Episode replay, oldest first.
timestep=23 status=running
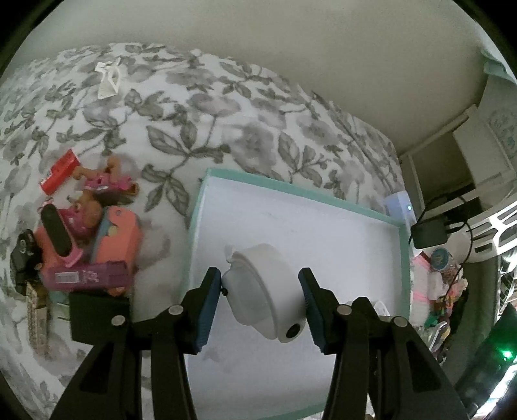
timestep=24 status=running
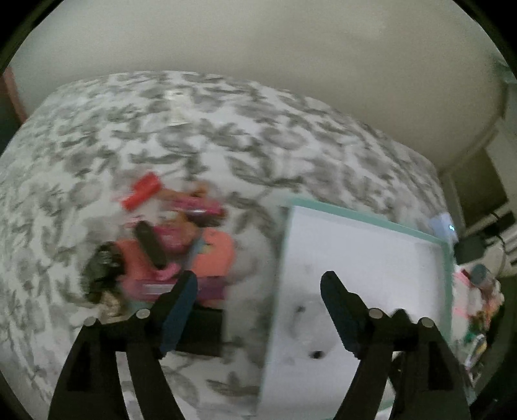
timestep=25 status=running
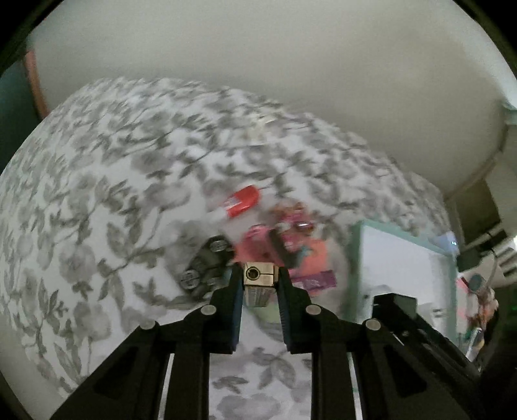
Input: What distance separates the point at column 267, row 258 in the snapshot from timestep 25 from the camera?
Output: ~20.7 cm
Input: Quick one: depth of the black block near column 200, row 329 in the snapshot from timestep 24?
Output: ~13.5 cm
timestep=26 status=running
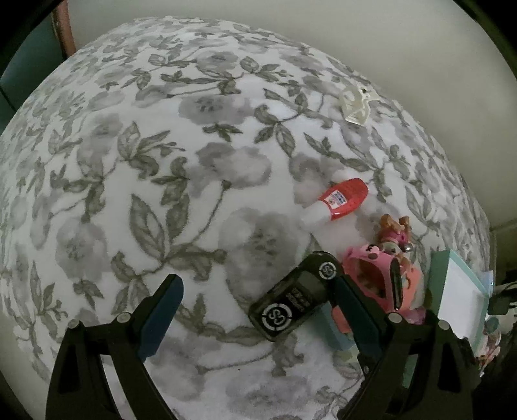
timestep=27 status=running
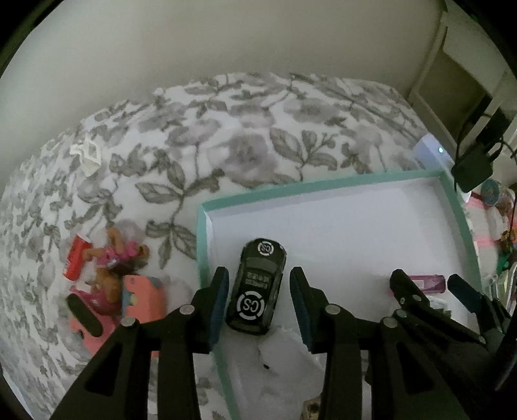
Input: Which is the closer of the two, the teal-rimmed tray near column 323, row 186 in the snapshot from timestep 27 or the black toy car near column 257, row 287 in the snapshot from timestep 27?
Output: the black toy car
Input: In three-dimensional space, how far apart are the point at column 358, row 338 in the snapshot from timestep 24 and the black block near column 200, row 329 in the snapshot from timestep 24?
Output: ~11.8 cm
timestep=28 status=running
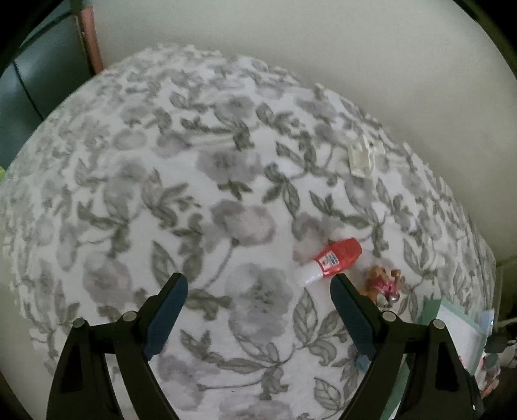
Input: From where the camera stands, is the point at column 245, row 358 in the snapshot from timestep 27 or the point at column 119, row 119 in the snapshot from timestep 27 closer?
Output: the point at column 245, row 358 in the snapshot from timestep 27
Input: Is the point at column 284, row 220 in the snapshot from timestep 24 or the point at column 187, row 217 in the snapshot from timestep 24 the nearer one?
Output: the point at column 187, row 217 in the snapshot from timestep 24
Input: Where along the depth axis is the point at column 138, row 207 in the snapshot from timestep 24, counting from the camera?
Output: ~19.5 cm
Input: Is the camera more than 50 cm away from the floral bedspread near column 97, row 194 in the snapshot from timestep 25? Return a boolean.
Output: false
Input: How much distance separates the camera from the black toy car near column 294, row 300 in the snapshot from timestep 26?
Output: ~11.7 cm
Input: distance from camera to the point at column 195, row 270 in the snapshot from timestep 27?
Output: ~15.8 cm
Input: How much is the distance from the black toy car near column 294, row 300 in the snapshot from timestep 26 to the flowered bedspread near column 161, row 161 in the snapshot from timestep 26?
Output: ~15.5 cm
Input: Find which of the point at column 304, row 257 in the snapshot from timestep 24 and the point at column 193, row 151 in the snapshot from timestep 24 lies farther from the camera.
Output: the point at column 193, row 151 in the snapshot from timestep 24
